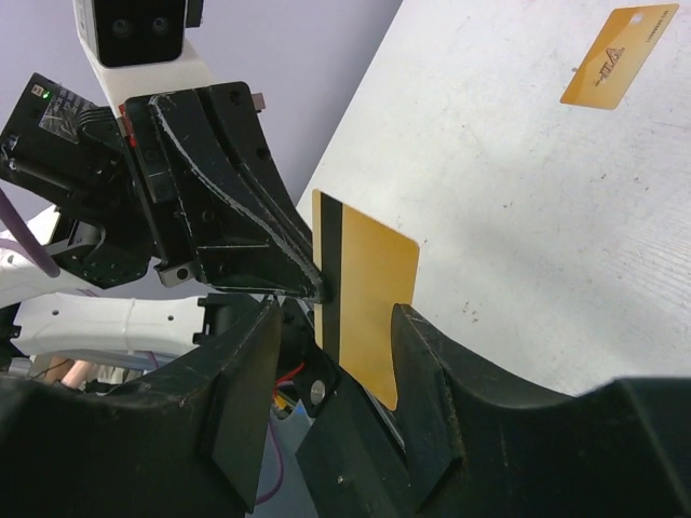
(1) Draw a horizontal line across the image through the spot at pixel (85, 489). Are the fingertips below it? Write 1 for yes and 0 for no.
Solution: 0.
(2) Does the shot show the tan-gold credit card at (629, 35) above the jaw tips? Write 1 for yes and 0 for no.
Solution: 1.
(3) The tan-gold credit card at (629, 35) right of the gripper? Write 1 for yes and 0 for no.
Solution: 1
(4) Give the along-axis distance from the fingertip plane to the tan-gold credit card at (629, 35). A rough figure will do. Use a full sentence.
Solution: In the gripper's forward direction, the gap from the tips to the tan-gold credit card at (629, 35) measures 11 inches.
